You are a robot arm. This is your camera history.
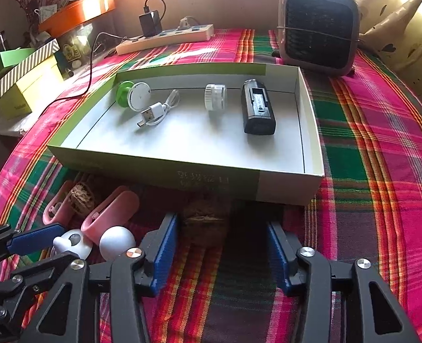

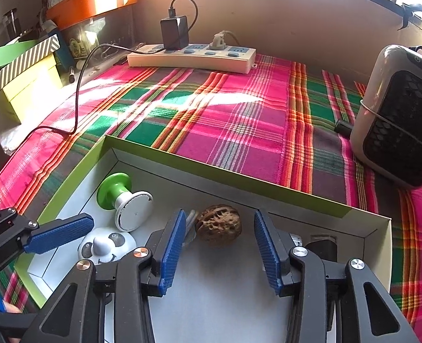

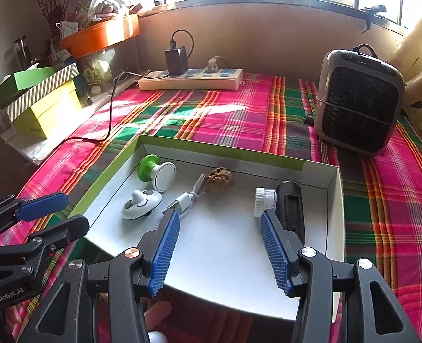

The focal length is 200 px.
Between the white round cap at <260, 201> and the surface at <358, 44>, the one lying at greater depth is the surface at <358, 44>.
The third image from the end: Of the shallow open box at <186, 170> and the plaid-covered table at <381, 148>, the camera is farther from the plaid-covered table.
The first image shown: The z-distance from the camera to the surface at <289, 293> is 64 mm.
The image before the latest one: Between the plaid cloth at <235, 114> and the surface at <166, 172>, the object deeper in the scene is the plaid cloth at <235, 114>.
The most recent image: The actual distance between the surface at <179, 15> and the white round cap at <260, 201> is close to 579 mm.
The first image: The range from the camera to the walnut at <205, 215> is 109 mm.
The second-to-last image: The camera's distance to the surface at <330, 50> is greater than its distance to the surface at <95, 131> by 97 mm.
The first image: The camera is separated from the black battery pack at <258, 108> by 161 mm.
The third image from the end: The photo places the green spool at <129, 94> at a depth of 194 mm.
